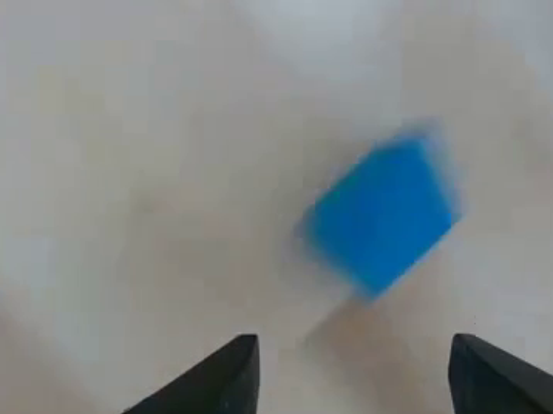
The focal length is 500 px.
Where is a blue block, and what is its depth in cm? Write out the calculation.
Pixel: (383, 212)
Edges: (351, 167), (428, 250)
Size in the image = √((428 - 351)² + (250 - 167)²) = 113 px
Real size ≈ 2.9 cm
Depth = focal length × real size / size in the image = 500 × 2.9 / 113 = 12.8 cm
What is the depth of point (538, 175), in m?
0.134
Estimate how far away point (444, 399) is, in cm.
14.7
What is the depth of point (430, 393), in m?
0.146
